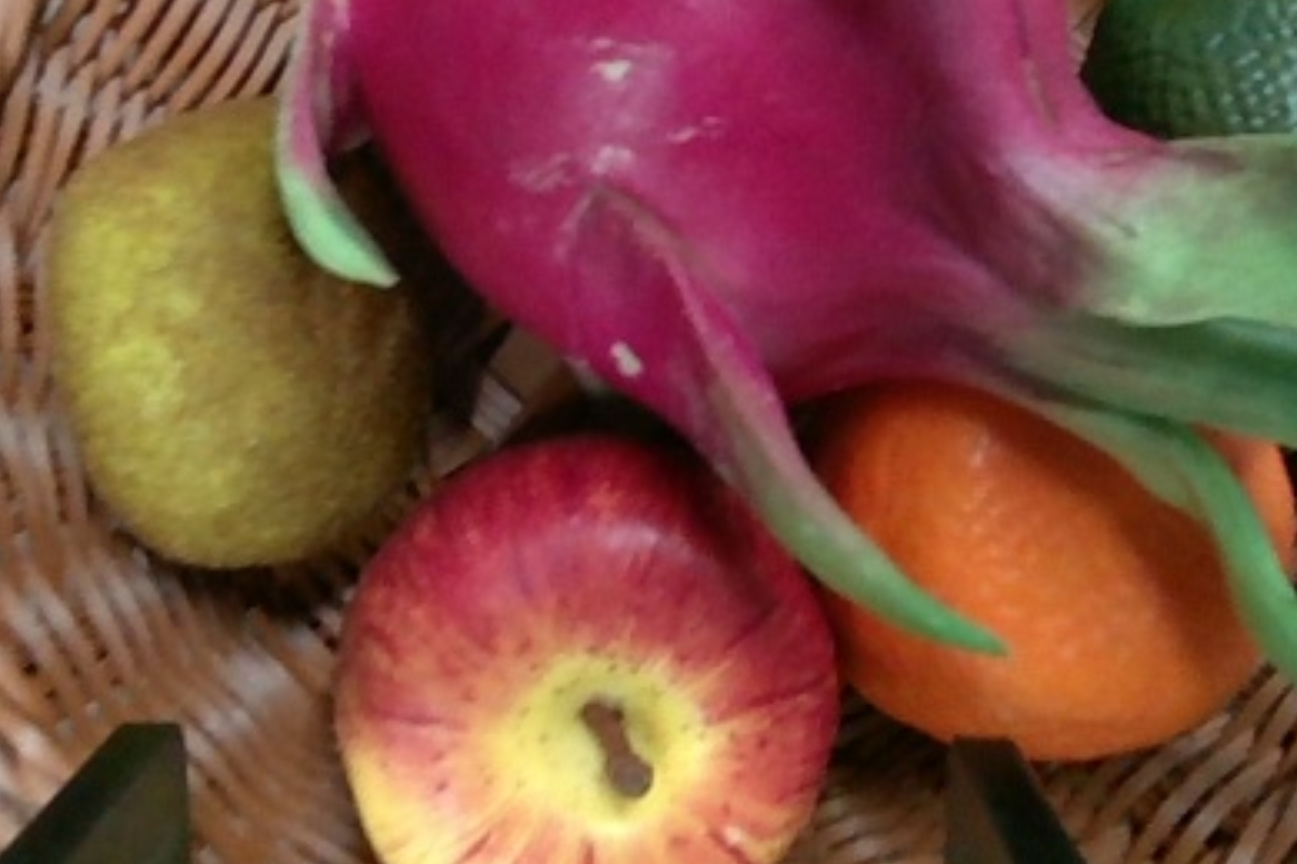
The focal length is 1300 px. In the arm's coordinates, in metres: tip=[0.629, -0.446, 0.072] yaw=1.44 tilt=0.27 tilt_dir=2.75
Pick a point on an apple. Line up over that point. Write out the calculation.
Apple: at (585, 655)
Where the gripper would land: (569, 806)
Error right in the image: about 0.002 m
Error up in the image: about 0.019 m
Image right, in the arm's axes = (cos(yaw), sin(yaw)) = (cos(1.44), sin(1.44)) = (0.130, 0.991)
Image up, in the arm's axes = (-sin(yaw), cos(yaw)) = (-0.991, 0.130)
Move = error right * image right + error up * image up = 0.002 * (0.130, 0.991) + 0.019 * (-0.991, 0.130) = (-0.019, 0.004) m
New position = tip + move = (0.629, -0.446) + (-0.019, 0.004) = (0.610, -0.442) m
Distance to move = sqrt((-0.019)^2 + 0.004^2) = 0.019 m
Already lined up (within 0.02 m)? 0.019 < 0.02, so yes
